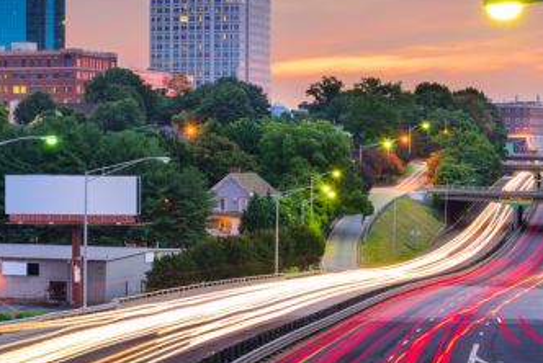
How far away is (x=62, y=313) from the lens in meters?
64.2

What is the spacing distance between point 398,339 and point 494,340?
547cm

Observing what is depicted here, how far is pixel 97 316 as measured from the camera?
63903mm

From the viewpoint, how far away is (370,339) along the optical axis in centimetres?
5835

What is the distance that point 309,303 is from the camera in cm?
7797

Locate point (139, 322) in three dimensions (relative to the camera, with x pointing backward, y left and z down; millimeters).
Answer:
(-60823, 6993, 7533)

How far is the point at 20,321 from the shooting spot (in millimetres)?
58230

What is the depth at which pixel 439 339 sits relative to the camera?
60362mm

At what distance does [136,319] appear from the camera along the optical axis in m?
62.7

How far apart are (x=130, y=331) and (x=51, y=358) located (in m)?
12.1

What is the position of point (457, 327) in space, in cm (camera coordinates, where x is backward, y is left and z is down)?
(-6753, -1045, 834)

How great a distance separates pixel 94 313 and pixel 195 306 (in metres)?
7.70

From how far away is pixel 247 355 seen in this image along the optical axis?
146 ft

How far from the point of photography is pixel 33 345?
48.5 metres

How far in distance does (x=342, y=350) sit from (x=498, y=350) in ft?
28.8

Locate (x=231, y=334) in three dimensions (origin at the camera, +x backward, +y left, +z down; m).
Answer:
(-57.21, 2.01, 7.58)
